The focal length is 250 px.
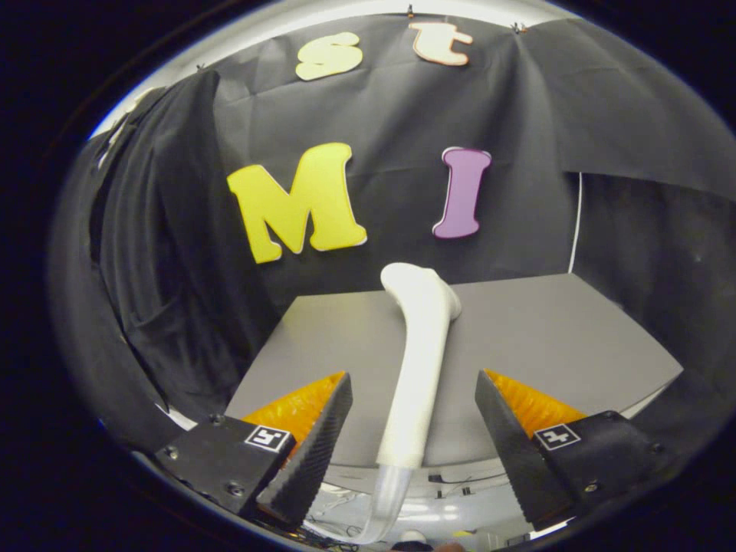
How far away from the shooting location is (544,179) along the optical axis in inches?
20.97

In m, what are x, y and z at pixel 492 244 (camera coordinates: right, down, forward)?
(0.370, -0.110, 0.671)

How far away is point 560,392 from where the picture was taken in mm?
150

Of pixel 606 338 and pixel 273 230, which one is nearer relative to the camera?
pixel 606 338

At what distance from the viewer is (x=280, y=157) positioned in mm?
540

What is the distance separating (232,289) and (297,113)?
0.557 meters

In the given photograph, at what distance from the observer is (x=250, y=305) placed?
0.985ft

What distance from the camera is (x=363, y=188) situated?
0.585 m

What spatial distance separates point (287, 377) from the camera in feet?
0.805

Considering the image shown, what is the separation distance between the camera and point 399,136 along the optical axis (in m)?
0.529

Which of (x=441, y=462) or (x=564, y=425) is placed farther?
(x=441, y=462)

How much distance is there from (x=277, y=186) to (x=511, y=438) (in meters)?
0.670

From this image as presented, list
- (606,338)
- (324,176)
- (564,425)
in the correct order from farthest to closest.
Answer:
1. (324,176)
2. (606,338)
3. (564,425)

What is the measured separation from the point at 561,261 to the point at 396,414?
0.783m

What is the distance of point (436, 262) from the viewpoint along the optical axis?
68.9 centimetres

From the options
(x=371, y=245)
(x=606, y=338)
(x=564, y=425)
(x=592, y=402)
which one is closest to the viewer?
(x=564, y=425)

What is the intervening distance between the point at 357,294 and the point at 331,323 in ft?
0.307

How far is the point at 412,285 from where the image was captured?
0.883ft

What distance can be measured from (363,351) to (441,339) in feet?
0.342

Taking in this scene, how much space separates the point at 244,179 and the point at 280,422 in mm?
670

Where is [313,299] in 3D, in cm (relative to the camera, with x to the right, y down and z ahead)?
(-9.7, 4.6, 42.6)

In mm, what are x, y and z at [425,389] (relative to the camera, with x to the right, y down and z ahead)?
(39, 98, 164)

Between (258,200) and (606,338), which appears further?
(258,200)
